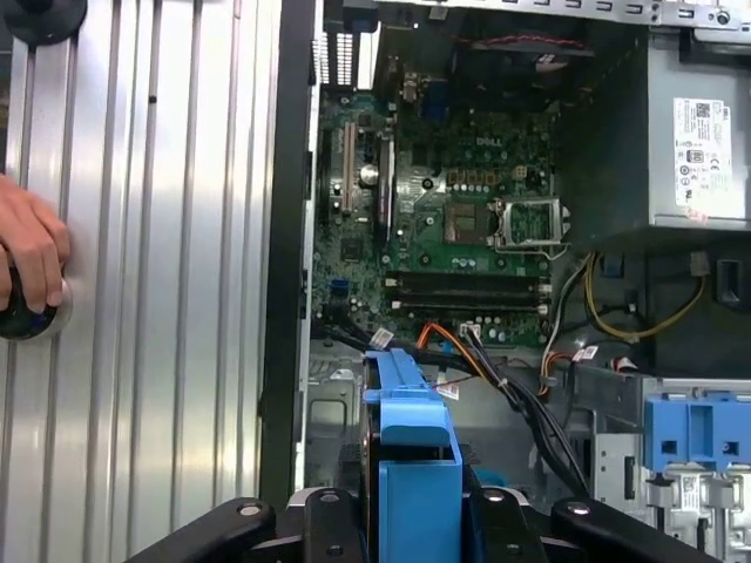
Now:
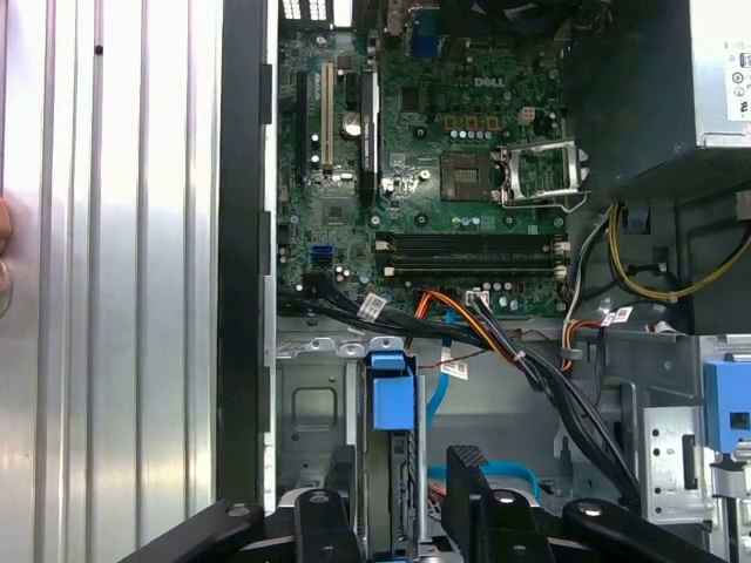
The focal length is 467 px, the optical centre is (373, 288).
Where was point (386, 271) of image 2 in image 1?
[394, 304]
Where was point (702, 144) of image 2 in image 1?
[653, 224]
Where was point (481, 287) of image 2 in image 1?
[474, 321]
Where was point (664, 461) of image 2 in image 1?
[609, 476]
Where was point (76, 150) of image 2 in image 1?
[130, 187]
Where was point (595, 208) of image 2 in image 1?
[576, 253]
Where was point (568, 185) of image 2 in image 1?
[552, 237]
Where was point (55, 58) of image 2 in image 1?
[115, 106]
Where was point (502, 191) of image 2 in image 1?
[496, 238]
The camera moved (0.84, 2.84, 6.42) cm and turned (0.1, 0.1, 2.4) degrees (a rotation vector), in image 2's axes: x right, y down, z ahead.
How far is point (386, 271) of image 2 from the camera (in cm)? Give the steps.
In image 1: (394, 304)
Lens distortion: small
With the camera's turn undone = (394, 304) rotated by (-0.1, -0.1, -2.4) degrees = (394, 304)
Shift in y = 304 − 271 = 33 px
Pixels from centre = 304 − 288 = 16 px
Depth = (focal length × move down − pixels from centre × move ahead) ÷ shift = (467 × 2.84 − 16 × 6.42) ÷ 33 = (1326.28 − 102.72) ÷ 33 = 1223.56 ÷ 33 = 37.1 cm
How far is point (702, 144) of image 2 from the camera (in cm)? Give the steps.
In image 1: (653, 224)
Lens distortion: small
With the camera's turn undone = (653, 224) rotated by (-0.1, -0.1, -2.4) degrees = (649, 213)
Shift in y = 213 − 144 = 69 px
Pixels from centre = 213 − 288 = -75 px
Depth = (focal length × move down − pixels from centre × move ahead) ÷ shift = (467 × 2.84 − (-75) × 6.42) ÷ 69 = (1326.28 − (-481.5)) ÷ 69 = 1807.78 ÷ 69 = 26.2 cm
